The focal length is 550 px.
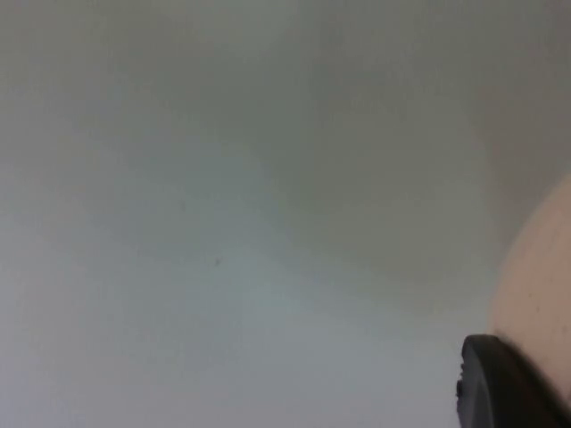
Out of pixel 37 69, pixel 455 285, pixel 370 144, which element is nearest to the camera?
pixel 37 69

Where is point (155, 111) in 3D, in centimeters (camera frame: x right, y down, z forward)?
(-4.6, -3.9, 19.0)

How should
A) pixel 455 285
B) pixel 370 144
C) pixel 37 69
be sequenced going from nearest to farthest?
pixel 37 69
pixel 370 144
pixel 455 285

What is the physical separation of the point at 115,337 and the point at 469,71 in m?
0.165

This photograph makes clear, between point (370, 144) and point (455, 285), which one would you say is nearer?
point (370, 144)

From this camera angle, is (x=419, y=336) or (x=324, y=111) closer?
(x=324, y=111)

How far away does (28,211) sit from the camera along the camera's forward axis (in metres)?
0.191

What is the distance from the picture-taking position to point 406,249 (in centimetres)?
21.8

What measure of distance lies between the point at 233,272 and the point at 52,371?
7.7 centimetres

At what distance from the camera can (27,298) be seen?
0.651 ft

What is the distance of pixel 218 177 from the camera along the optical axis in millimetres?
199

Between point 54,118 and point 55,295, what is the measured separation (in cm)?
6.4

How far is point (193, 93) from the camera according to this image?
0.191 meters

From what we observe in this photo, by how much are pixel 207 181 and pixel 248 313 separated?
55mm

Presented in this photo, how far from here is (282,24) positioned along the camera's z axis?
0.623 feet

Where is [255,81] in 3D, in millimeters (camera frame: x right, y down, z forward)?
(-12, -50, 193)

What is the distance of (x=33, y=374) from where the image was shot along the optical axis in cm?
20.6

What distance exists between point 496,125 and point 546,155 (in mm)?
25

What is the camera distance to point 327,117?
0.200 meters

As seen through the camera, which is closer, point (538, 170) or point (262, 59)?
point (262, 59)

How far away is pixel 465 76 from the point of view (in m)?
0.203

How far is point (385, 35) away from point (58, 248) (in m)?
0.139

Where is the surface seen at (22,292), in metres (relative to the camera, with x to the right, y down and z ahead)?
(-0.095, 0.025, 0.198)
